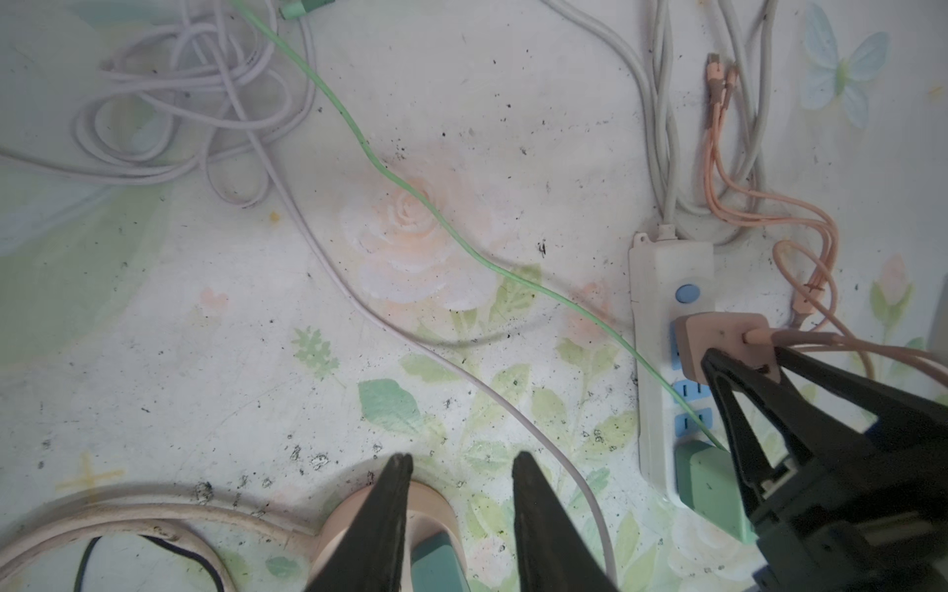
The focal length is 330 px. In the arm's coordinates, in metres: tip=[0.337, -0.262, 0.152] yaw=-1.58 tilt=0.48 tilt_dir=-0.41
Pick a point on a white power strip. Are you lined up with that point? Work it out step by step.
White power strip: at (669, 266)
Going straight down, the gripper lands at: (418, 358)
Error right in the image ≈ 0.174 m
Error up in the image ≈ 0.060 m
Image right, in the arm's axes = (cos(yaw), sin(yaw)) = (cos(-1.58), sin(-1.58)) = (-0.009, -1.000)
Image up, in the arm's axes = (-sin(yaw), cos(yaw)) = (1.000, -0.009)
Move = error right × image right + error up × image up = 0.174 × (-0.009, -1.000) + 0.060 × (1.000, -0.009) = (0.058, -0.175) m
Target = tip + move = (0.337, -0.262) + (0.058, -0.175) = (0.395, -0.437) m
Length of the move = √(0.058² + (-0.175)²) = 0.184 m
Lined up (within 0.02 m)? 0.184 ≥ 0.02, so no
